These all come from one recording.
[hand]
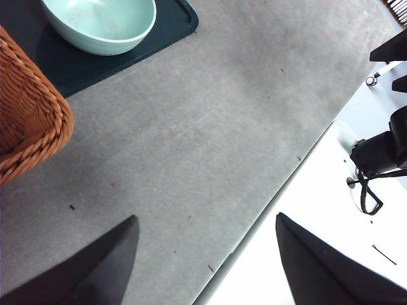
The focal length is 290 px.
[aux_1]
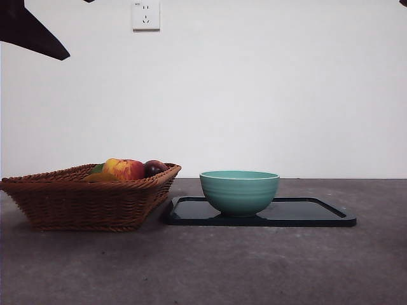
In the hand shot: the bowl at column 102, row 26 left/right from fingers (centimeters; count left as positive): 13
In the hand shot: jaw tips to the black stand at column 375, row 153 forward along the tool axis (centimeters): 33
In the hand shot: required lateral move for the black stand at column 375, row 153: right
